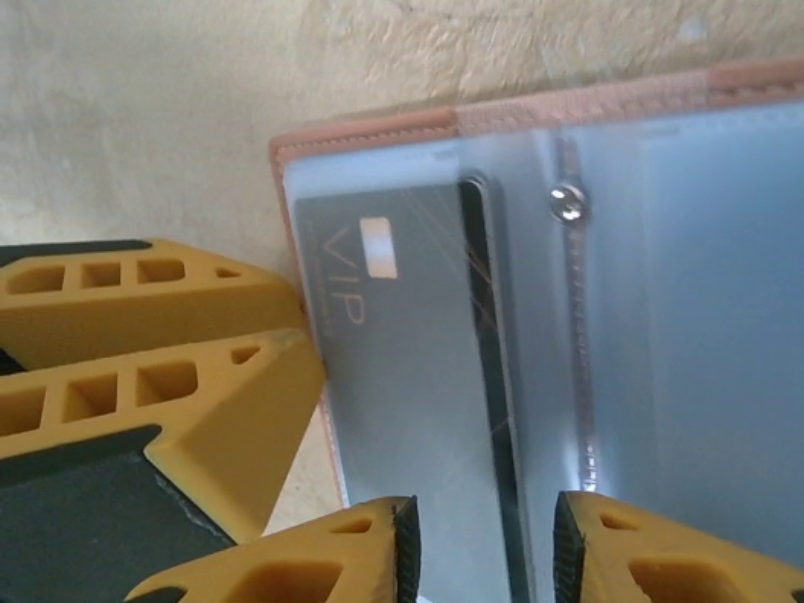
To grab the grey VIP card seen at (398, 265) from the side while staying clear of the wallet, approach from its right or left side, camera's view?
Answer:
left
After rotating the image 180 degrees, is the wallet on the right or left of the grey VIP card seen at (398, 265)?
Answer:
left
